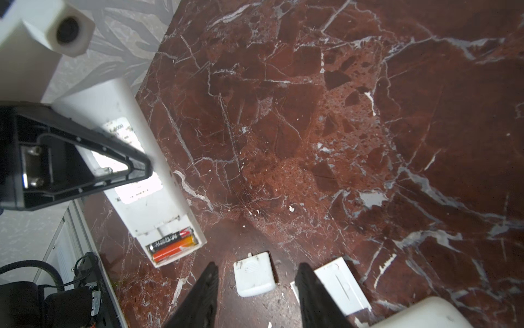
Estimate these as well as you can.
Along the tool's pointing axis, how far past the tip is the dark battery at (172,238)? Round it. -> Approx. 6 cm.
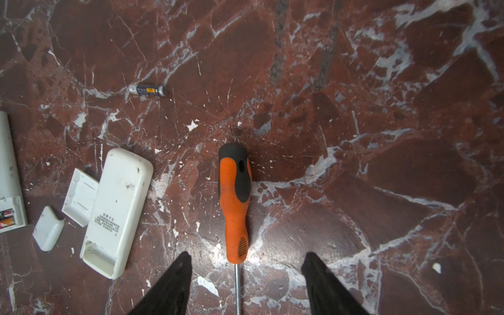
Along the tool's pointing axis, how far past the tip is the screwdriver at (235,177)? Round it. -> Approx. 6 cm.
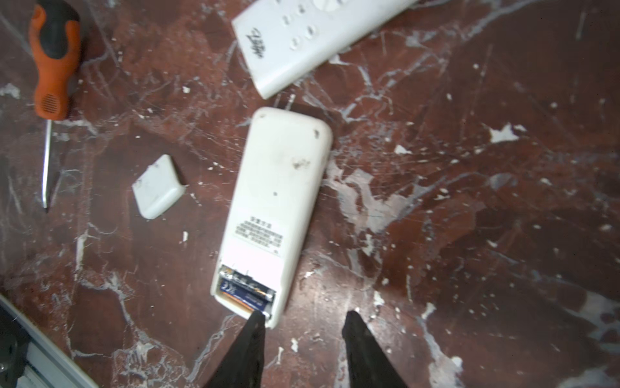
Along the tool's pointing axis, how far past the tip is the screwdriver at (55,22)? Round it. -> Approx. 18 cm.
